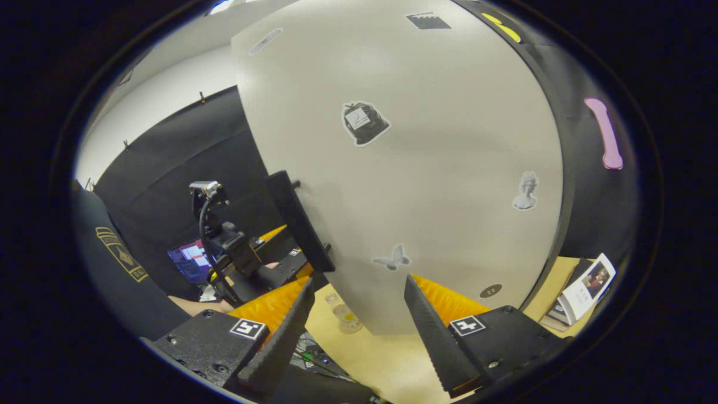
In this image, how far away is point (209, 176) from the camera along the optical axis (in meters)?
0.760

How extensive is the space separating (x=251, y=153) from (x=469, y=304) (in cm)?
98.0

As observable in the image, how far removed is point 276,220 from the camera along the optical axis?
2.817ft

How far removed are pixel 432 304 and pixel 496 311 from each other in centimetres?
4.1

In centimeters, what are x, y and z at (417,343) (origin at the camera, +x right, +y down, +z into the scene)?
(16.7, 44.2, 36.7)

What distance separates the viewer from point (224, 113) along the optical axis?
76.2cm

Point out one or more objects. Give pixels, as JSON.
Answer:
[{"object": "long black bar handle", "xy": [299, 220]}, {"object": "photo cover", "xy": [583, 284]}]

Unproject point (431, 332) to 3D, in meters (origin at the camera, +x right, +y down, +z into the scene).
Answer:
(0.040, 0.079, 0.073)

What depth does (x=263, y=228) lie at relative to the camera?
2.954 feet

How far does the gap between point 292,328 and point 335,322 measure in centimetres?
57.2

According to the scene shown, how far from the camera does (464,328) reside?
58mm

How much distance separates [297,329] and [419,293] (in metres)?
0.082

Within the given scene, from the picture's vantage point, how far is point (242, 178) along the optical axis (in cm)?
84.0

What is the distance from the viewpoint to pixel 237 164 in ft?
2.699

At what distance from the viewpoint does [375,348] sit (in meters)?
0.393

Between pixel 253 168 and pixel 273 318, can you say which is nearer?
pixel 273 318
